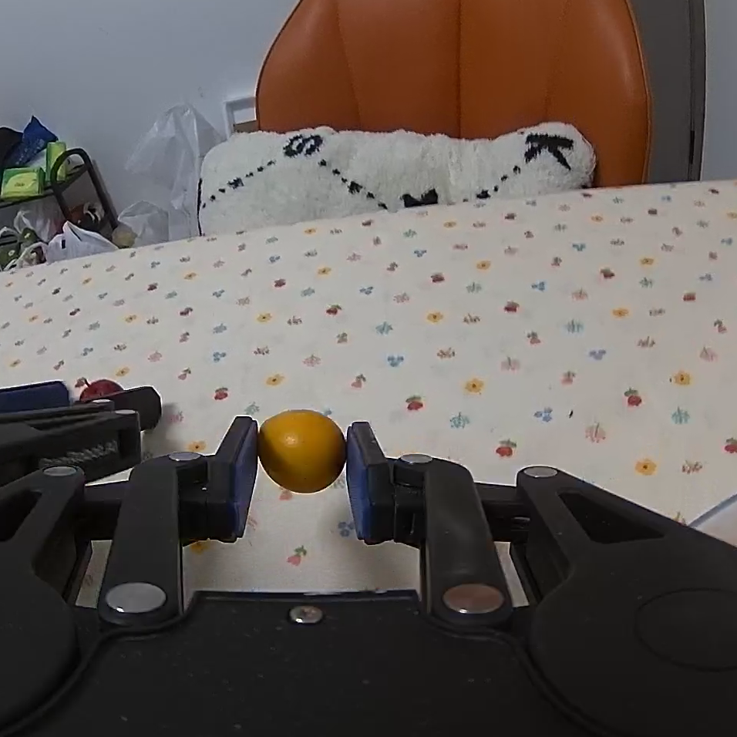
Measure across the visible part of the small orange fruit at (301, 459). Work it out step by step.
Real size ~ 2.1 cm
Opposite edges: (301, 410), (301, 493)
Size in pixels = 493 - 410 = 83 px
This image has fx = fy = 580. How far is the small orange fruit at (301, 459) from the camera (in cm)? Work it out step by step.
Depth = focal length * real size / size in pixels = 580 * 2.1 / 83 = 14.7 cm
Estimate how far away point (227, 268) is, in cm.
35.1
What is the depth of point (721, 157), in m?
1.205
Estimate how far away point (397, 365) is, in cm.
24.5
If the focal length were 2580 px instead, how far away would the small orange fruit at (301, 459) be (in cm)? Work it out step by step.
Depth = focal length * real size / size in pixels = 2580 * 2.1 / 83 = 65.3 cm
